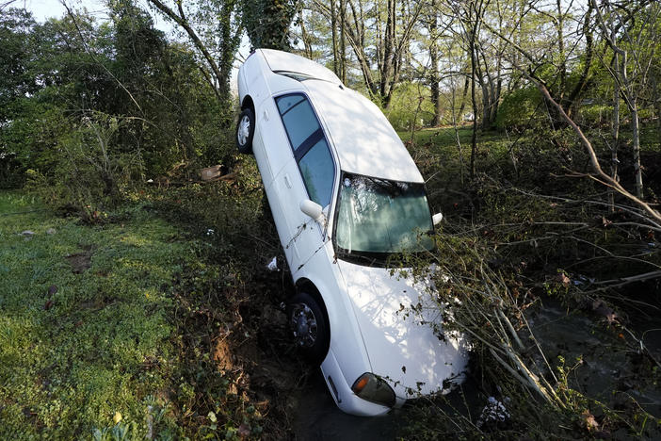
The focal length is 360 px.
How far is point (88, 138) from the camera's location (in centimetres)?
703

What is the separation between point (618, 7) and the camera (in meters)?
3.71

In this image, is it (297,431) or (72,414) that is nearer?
(72,414)

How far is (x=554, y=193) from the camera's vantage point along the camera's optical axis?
19.8ft

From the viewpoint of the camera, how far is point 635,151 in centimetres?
441

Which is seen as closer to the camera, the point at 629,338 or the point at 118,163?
the point at 629,338

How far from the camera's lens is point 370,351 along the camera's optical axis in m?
3.09

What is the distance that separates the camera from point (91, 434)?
2262 millimetres

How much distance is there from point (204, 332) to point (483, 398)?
265 cm

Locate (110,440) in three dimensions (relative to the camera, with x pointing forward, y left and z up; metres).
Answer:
(2.28, 1.39, -1.39)

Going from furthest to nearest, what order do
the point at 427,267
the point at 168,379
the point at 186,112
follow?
the point at 186,112 → the point at 427,267 → the point at 168,379

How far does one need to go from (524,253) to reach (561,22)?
4.72 metres

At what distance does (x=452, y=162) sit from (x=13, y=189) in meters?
10.2

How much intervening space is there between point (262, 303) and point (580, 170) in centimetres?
562

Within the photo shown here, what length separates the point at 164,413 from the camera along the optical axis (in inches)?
99.9

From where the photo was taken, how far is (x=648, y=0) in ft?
14.7

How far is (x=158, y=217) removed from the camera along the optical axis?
6094mm

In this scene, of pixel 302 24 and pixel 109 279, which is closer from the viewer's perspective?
pixel 109 279

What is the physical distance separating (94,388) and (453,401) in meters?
3.04

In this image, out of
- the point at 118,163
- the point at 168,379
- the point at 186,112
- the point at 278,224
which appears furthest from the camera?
the point at 186,112

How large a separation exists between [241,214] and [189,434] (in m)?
4.15

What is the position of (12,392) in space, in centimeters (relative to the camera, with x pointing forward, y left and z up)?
(243, 214, -116)

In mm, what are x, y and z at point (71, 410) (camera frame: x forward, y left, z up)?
(2400, 1730, -1266)
